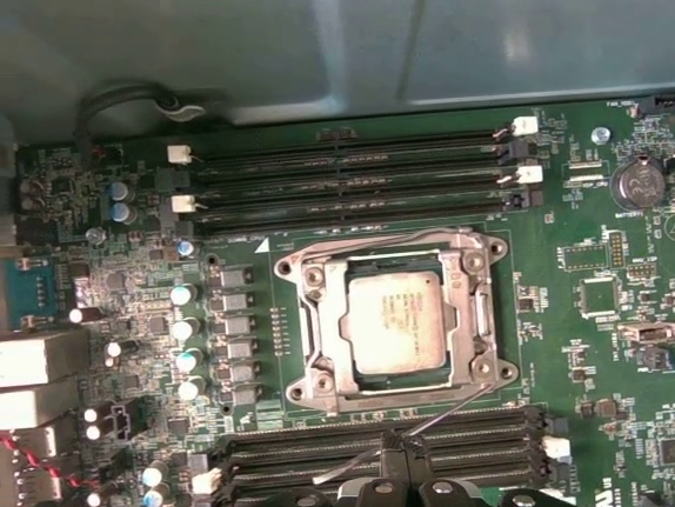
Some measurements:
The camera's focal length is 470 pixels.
Query: So how far is the silvery cpu cover located at (323, 332) from the silver-topped cpu located at (398, 320)?
A. 22 millimetres
B. 32 millimetres
C. 15 millimetres
D. 48 millimetres
Result: B.
Query: What's the distance to the silvery cpu cover from the camera position?
A. 99 millimetres
B. 49 millimetres
C. 405 millimetres
D. 200 millimetres
Result: D.
Query: What's the distance from my viewpoint to the silver-topped cpu?
A. 293 millimetres
B. 199 millimetres
Result: B.
Query: need width of the silver-topped cpu
A. 42 millimetres
B. 66 millimetres
Result: A.
